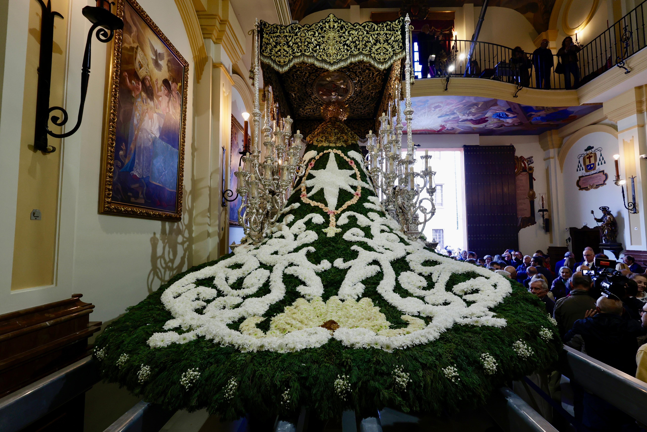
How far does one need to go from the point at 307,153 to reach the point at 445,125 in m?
8.34

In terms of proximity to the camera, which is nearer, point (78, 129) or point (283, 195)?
point (78, 129)

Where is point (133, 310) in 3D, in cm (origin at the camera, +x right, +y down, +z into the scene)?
(-111, 55, 183)

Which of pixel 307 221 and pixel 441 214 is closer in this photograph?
pixel 307 221

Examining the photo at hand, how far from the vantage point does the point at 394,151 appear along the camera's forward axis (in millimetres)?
3352

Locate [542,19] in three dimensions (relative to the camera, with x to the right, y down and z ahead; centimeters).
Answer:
(755, -675, 1088)

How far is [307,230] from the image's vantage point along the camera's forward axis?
8.63 feet

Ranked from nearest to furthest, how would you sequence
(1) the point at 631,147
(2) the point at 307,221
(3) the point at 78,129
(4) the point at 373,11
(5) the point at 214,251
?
(3) the point at 78,129 → (2) the point at 307,221 → (5) the point at 214,251 → (1) the point at 631,147 → (4) the point at 373,11

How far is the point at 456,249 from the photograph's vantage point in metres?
11.2

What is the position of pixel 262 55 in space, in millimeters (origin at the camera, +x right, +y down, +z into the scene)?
(-601, -1590, 3131)

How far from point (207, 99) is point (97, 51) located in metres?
1.69

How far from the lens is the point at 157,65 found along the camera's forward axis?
272 centimetres

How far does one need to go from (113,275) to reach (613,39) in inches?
495

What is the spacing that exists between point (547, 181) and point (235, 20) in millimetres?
11221

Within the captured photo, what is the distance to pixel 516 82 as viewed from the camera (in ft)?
28.9

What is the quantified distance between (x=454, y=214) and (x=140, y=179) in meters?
12.2

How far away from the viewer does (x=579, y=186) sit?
32.1ft

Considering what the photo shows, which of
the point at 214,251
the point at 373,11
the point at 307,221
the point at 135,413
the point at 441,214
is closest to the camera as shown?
the point at 135,413

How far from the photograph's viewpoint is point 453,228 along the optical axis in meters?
12.6

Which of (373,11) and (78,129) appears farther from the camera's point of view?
(373,11)

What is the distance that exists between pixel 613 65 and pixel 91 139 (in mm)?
10599

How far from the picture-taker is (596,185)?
910 centimetres

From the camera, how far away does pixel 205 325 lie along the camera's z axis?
5.24 ft
